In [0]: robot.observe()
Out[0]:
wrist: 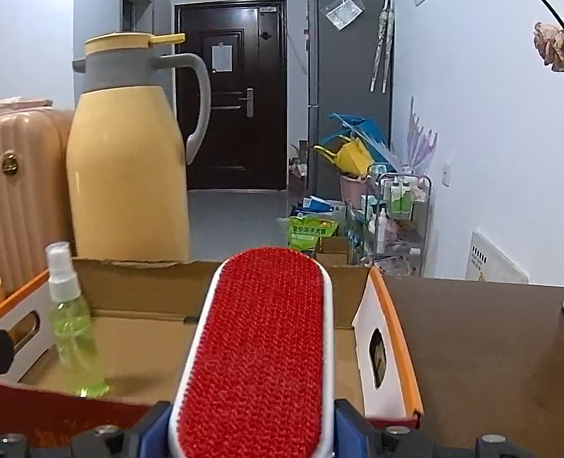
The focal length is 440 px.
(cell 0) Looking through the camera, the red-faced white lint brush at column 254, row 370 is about 5.2 in away.
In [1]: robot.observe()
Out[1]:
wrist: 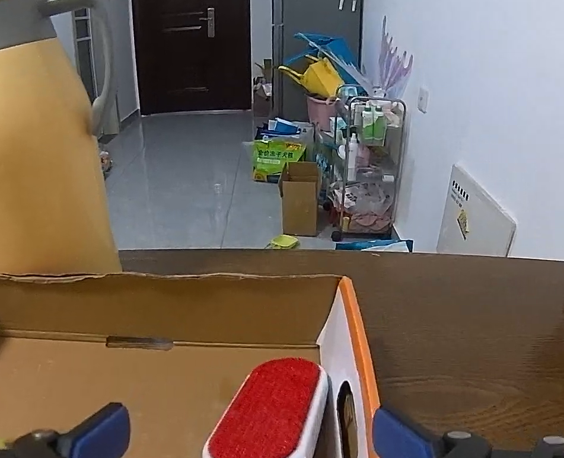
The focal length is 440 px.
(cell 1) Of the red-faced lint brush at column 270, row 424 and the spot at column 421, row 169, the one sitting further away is the spot at column 421, row 169.
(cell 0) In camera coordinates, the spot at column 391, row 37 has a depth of 106.7 in.
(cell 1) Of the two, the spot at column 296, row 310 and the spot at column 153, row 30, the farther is the spot at column 153, row 30.
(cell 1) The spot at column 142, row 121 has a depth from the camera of 167.3 in.
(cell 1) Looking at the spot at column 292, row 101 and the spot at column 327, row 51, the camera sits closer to the spot at column 327, row 51.
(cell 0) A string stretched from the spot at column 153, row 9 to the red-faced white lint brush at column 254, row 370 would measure 175.4 in.
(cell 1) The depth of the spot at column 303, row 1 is 99.0 in.
